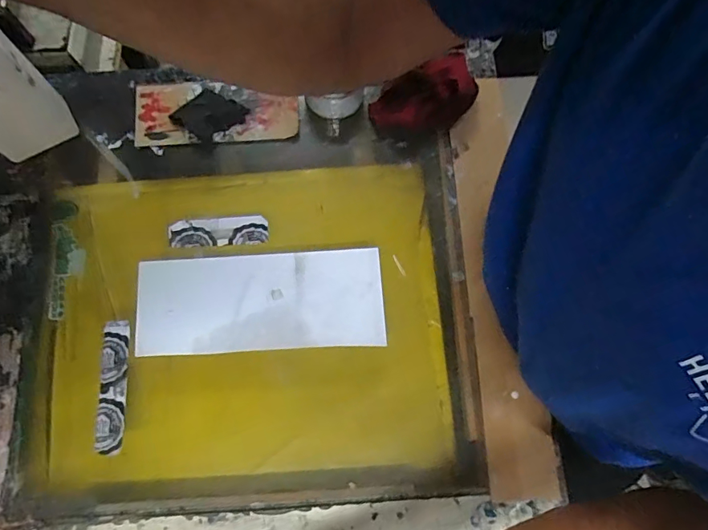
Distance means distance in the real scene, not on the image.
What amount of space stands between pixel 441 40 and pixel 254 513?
48.8 cm

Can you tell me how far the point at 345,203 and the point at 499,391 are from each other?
0.997 ft

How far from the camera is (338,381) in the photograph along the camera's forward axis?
0.586 meters

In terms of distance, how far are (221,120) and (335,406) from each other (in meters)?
0.396

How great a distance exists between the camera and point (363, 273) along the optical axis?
573 mm

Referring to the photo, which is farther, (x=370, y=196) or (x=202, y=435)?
(x=370, y=196)

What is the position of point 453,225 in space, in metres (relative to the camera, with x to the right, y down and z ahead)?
(0.126, -0.049, 0.597)

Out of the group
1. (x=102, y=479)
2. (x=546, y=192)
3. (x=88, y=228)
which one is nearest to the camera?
(x=546, y=192)

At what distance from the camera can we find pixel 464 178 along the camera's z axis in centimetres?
61.0

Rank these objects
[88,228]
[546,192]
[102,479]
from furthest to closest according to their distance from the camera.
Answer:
[88,228]
[102,479]
[546,192]

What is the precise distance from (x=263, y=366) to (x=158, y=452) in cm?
15.8

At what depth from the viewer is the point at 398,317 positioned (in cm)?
61.6

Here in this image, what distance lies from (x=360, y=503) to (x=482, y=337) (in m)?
0.233

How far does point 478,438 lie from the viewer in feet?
1.744

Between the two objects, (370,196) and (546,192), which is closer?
(546,192)

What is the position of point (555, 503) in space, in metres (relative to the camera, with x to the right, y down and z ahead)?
(0.217, 0.259, 0.504)

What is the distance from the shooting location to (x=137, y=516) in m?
0.489

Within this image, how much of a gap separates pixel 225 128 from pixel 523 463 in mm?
546

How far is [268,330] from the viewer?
0.546 m

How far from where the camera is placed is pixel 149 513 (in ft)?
1.611

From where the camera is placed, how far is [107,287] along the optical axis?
577 millimetres

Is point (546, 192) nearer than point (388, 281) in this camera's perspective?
Yes

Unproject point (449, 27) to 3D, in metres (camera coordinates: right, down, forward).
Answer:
(0.065, -0.162, 0.326)
